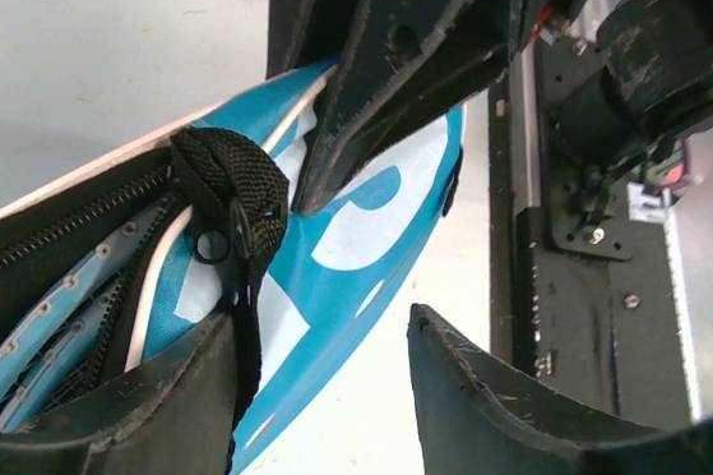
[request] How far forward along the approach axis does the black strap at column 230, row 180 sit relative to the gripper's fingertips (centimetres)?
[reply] Around 1.0 centimetres
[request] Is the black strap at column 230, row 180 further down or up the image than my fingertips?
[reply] Up
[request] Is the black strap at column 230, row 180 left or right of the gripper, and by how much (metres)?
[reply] 0.021 metres left
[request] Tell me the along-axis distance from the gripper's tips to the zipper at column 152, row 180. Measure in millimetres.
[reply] Around 11 millimetres
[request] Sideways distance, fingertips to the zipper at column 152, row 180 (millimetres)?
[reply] 39 millimetres left
